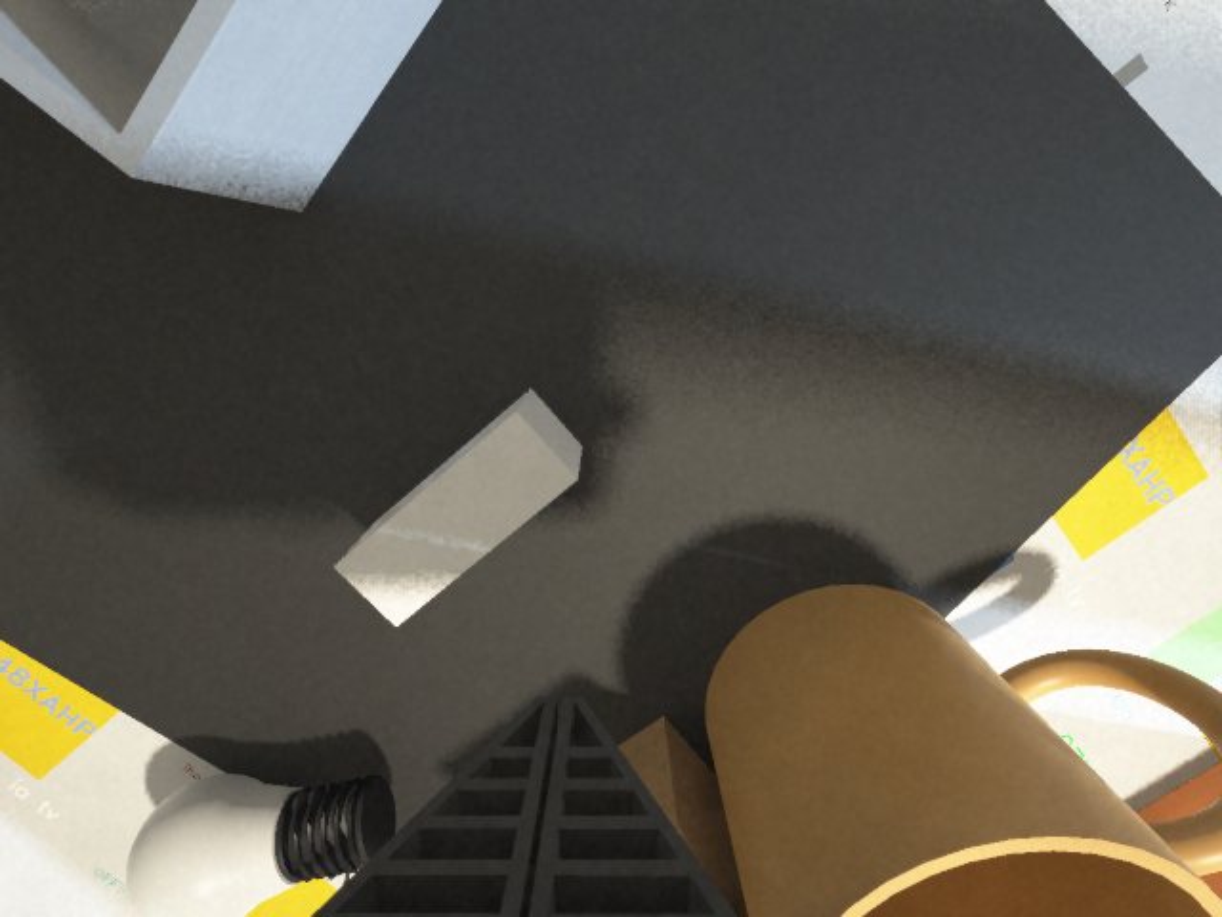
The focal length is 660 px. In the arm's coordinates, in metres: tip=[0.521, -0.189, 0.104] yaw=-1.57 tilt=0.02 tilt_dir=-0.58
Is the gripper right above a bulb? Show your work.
Bulb: pixel (252, 843)
Where the gripper would land: (577, 549)
Gap right in the image ≈ -0.092 m
Gap up in the image ≈ -0.076 m
Image right, in the arm's axes = (cos(yaw), sin(yaw)) = (cos(-1.57), sin(-1.57)) = (0.001, -1.000)
Image up, in the arm's axes = (-sin(yaw), cos(yaw)) = (1.000, 0.001)
Move = gap right * image right + gap up * image up = -0.092 * (0.001, -1.000) + (-0.076) * (1.000, 0.001) = (-0.076, 0.092) m
Goal = tip + move = (0.521, -0.189) + (-0.076, 0.092) = (0.445, -0.097) m
Distance to move = sqrt((-0.076)^2 + 0.092^2) = 0.119 m
Lined up (within 0.02 m)? 0.119 >= 0.02, so no
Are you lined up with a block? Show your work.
Block: pixel (464, 509)
Where the gripper would land: (577, 549)
Gap right in the image ≈ -0.026 m
Gap up in the image ≈ 0.025 m
Image right, in the arm's axes = (cos(yaw), sin(yaw)) = (cos(-1.57), sin(-1.57)) = (0.001, -1.000)
Image up, in the arm's axes = (-sin(yaw), cos(yaw)) = (1.000, 0.001)
Move = gap right * image right + gap up * image up = -0.026 * (0.001, -1.000) + 0.025 * (1.000, 0.001) = (0.025, 0.026) m
Goal = tip + move = (0.521, -0.189) + (0.025, 0.026) = (0.546, -0.163) m
Distance to move = sqrt(0.025^2 + 0.026^2) = 0.036 m
Lined up (within 0.02 m)? 0.036 >= 0.02, so no
